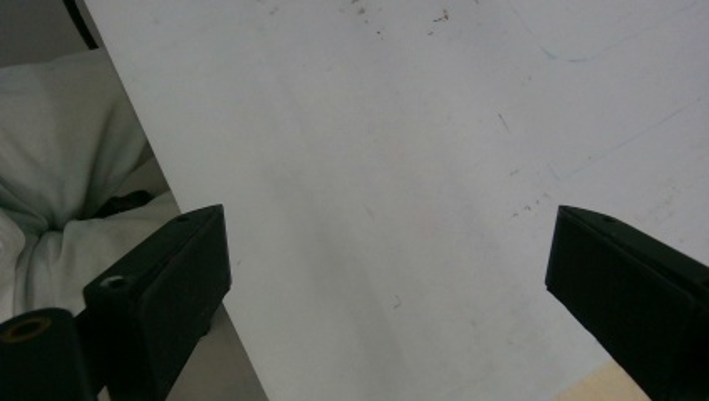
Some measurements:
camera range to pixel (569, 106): 28.3 cm
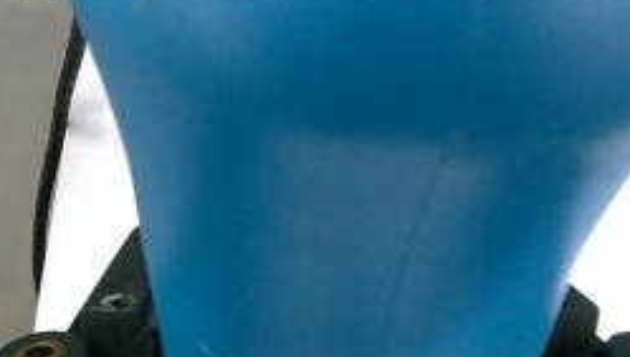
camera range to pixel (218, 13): 3.9 cm
